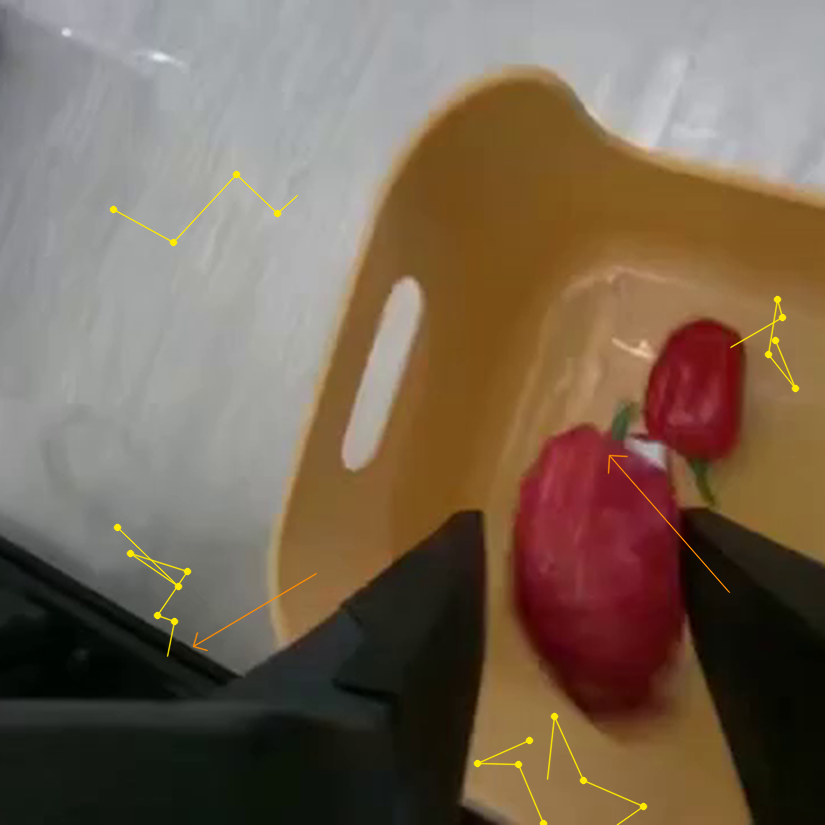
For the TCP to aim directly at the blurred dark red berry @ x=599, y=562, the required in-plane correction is 0.3cm to the right and 0.1cm down.
